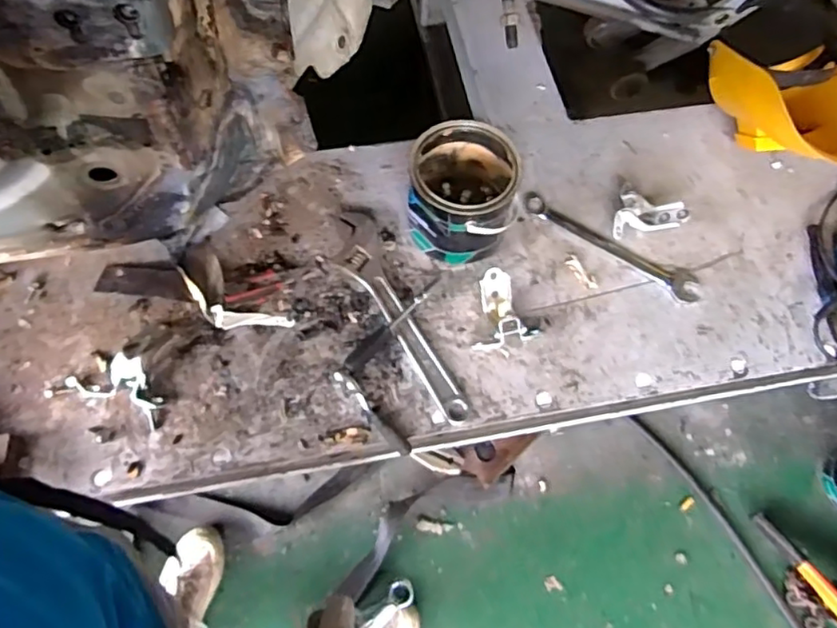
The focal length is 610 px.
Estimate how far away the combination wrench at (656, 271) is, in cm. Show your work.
Opposite edges: (524, 194), (698, 293)
Physical size parallel to the image plane ≈ 31.9 cm
Apparent size = sqrt((698 - 524)^2 + (293 - 194)^2) = 200 px
Distance = focal length * physical size / apparent size = 610 * 31.9 / 200 = 97.3 cm
